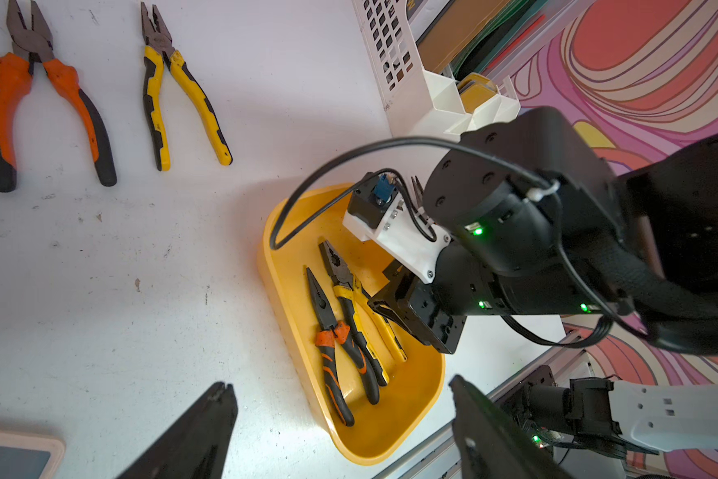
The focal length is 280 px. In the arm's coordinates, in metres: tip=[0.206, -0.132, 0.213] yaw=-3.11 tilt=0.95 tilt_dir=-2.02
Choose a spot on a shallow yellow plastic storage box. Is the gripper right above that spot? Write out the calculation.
Shallow yellow plastic storage box: pixel (386, 421)
Going straight down, the gripper lands at: (220, 364)
Gap right in the image ≈ 0.162 m
Gap up in the image ≈ -0.054 m
Image right, in the arm's axes = (cos(yaw), sin(yaw)) = (cos(-3.11), sin(-3.11)) = (-1.000, -0.032)
Image up, in the arm's axes = (-sin(yaw), cos(yaw)) = (0.032, -1.000)
Move = gap right * image right + gap up * image up = 0.162 * (-1.000, -0.032) + (-0.054) * (0.032, -1.000) = (-0.164, 0.049) m
Target = tip + move = (0.206, -0.132) + (-0.164, 0.049) = (0.042, -0.083) m
Distance to move = sqrt((-0.164)^2 + 0.049^2) = 0.171 m
Lined up (within 0.02 m)? 0.171 >= 0.02, so no
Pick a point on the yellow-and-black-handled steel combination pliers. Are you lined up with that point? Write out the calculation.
Yellow-and-black-handled steel combination pliers: pixel (159, 50)
Going straight down, the gripper lands at: (220, 364)
Gap right in the image ≈ -0.101 m
Gap up in the image ≈ 0.288 m
Image right, in the arm's axes = (cos(yaw), sin(yaw)) = (cos(-3.11), sin(-3.11)) = (-1.000, -0.032)
Image up, in the arm's axes = (-sin(yaw), cos(yaw)) = (0.032, -1.000)
Move = gap right * image right + gap up * image up = -0.101 * (-1.000, -0.032) + 0.288 * (0.032, -1.000) = (0.110, -0.285) m
Target = tip + move = (0.206, -0.132) + (0.110, -0.285) = (0.316, -0.417) m
Distance to move = sqrt(0.110^2 + (-0.285)^2) = 0.305 m
Lined up (within 0.02 m)? 0.305 >= 0.02, so no
